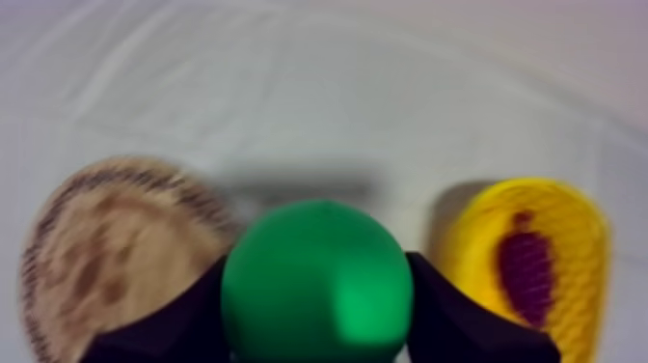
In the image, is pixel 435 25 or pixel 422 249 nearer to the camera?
pixel 422 249

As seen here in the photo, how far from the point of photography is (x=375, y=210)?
1.238 feet

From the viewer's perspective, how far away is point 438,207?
0.38m

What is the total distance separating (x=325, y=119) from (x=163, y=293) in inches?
9.78

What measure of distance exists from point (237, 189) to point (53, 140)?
0.25 m

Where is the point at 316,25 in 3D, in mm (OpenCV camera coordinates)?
(-21, -185, 415)

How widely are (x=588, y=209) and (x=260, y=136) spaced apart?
345 mm

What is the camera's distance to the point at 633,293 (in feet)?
1.26

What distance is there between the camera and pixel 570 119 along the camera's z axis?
424 mm

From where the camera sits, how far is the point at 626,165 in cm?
42.0

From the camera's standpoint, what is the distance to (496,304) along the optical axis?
1.136 ft

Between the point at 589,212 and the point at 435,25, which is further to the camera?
the point at 435,25

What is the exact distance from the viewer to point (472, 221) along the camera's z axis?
0.35m

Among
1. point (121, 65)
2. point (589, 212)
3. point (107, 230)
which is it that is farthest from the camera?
point (121, 65)

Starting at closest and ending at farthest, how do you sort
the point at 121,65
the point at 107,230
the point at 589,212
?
the point at 589,212
the point at 107,230
the point at 121,65

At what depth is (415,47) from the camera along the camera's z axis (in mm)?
420

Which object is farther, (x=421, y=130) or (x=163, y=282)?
(x=421, y=130)

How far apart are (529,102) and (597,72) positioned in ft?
0.37

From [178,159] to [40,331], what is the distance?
0.27 metres

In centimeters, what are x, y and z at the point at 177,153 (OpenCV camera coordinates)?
(-16.5, -3.1, 37.1)

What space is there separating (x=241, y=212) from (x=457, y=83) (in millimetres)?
283

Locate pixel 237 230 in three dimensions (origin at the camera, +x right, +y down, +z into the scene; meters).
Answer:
(-0.094, 0.046, 0.355)

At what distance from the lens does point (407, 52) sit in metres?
0.42
